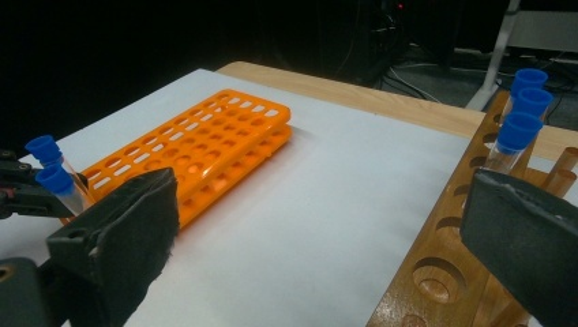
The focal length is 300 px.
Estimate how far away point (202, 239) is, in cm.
28.3
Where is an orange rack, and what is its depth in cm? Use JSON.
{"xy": [220, 139], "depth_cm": 32.1}
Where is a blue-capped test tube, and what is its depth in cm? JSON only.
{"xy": [53, 177], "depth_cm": 19.2}
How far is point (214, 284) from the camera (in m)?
0.24
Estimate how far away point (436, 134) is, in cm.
35.1
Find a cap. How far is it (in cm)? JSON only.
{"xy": [42, 147], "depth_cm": 20.0}
